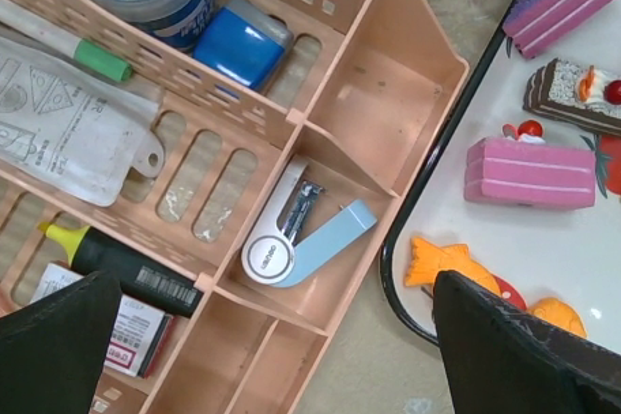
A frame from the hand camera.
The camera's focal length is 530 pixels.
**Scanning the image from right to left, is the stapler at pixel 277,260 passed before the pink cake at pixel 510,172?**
No

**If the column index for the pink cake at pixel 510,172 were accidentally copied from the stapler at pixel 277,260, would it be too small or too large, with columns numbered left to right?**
Too small

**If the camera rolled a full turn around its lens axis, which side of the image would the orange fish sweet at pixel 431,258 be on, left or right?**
Right

